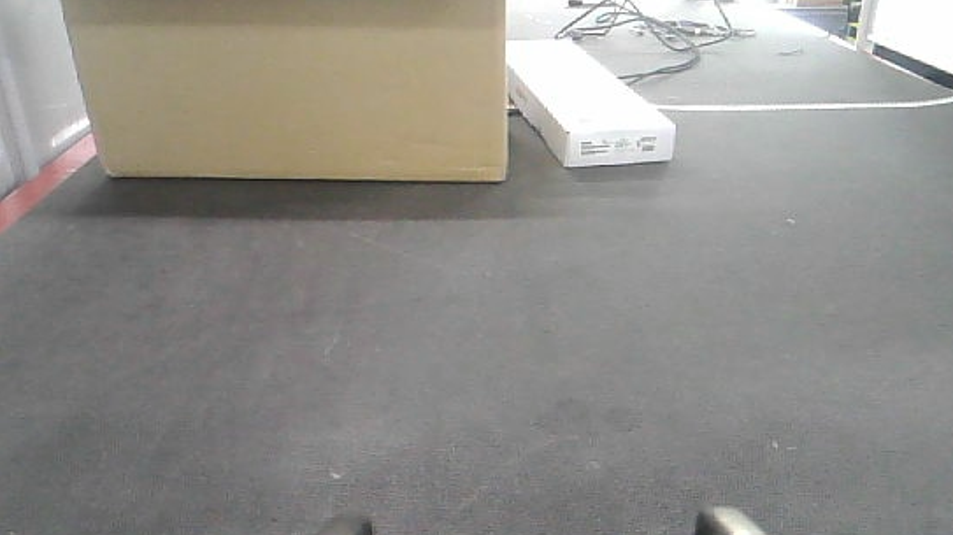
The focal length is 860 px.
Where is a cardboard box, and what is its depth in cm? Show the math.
Location: (244, 74)
Endpoints: (79, 75), (504, 75)
Span in pixels = 504 - 79 = 425 px
Actual span ≈ 44.6 cm
Distance = focal length · actual span / span in pixels = 860 · 44.6 / 425 = 90.2 cm
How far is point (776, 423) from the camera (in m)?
0.581
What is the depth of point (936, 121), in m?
1.255
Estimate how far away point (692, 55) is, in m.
1.679
